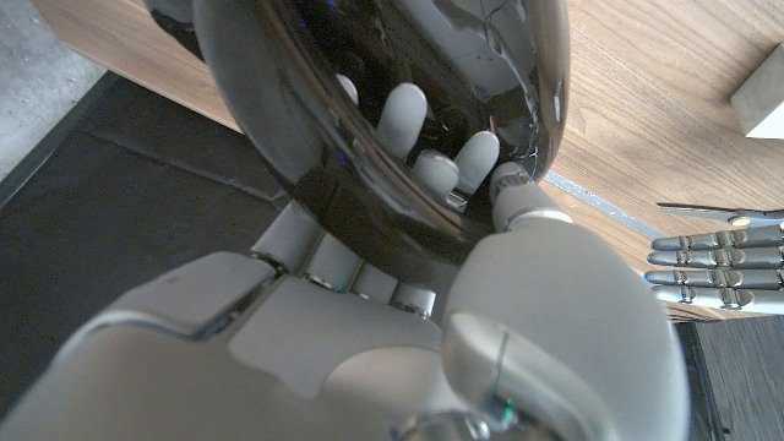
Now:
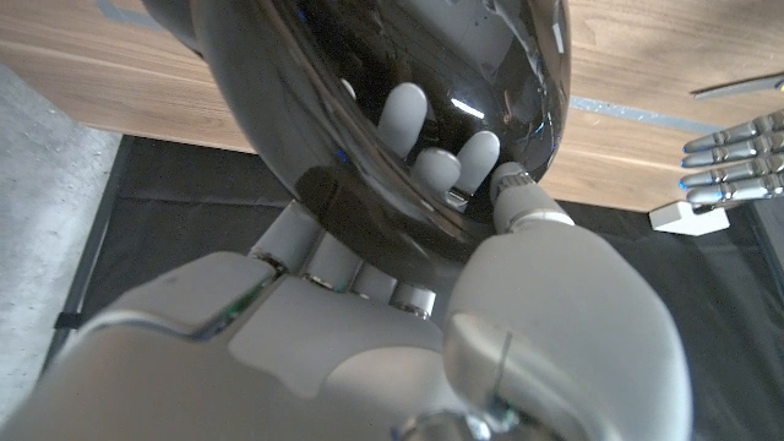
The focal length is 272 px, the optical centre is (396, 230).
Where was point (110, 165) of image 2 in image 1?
[81, 96]
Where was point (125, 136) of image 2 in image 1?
[109, 73]
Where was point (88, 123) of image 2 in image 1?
[72, 46]
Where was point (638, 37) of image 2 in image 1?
[622, 138]
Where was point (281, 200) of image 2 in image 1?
[257, 187]
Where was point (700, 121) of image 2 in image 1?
[661, 232]
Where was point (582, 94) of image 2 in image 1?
[565, 175]
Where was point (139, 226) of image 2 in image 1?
[88, 165]
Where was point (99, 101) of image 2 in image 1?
[91, 27]
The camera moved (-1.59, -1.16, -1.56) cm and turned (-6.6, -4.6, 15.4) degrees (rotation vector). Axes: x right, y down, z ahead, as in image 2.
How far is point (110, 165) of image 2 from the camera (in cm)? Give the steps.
Same point in image 1: (81, 96)
Lens distortion: small, but non-square pixels can throw off triangulation
Estimated depth ≈ 55.6 cm
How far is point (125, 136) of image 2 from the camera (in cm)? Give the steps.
Same point in image 1: (109, 73)
Lens distortion: small, but non-square pixels can throw off triangulation
Estimated depth ≈ 56.8 cm
